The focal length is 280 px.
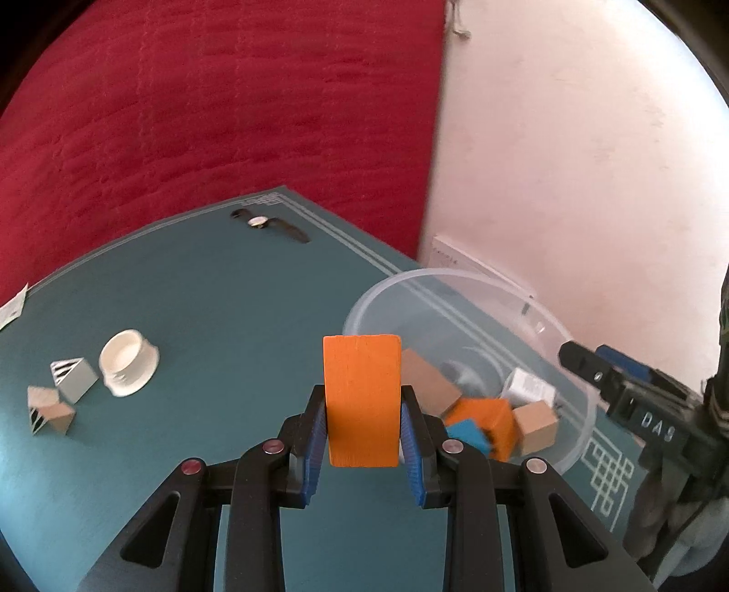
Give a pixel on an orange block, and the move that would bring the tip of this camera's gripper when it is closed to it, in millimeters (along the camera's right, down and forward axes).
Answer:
(362, 399), offset (-1, -5, -27)

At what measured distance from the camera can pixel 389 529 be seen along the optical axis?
0.441 feet

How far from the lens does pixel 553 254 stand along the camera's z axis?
61.6cm

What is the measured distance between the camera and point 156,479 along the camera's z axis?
0.424 feet

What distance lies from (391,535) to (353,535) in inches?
0.90

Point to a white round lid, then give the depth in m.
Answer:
[129, 368], 0.169 m

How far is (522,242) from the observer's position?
68.3cm

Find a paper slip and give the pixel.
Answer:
[12, 310]

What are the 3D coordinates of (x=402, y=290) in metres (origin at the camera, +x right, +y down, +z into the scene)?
(0.035, -0.029, 0.269)

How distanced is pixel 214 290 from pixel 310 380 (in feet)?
0.55

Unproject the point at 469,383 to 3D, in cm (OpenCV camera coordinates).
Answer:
(8.5, 5.2, 21.6)

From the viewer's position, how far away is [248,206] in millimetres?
470

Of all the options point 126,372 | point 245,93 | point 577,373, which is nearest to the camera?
point 577,373

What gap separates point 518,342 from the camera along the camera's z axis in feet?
0.87

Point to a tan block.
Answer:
(57, 412)

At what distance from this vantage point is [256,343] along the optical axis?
0.767 ft

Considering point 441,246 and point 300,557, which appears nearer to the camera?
point 300,557

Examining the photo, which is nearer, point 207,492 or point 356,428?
point 207,492

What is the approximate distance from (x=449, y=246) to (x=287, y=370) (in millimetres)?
811

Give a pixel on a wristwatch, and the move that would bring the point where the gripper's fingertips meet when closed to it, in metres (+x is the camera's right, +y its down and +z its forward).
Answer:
(267, 222), offset (-0.151, -0.185, 0.263)

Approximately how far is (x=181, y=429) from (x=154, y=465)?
37 mm

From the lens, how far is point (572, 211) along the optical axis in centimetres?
52.5

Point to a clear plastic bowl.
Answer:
(588, 410)
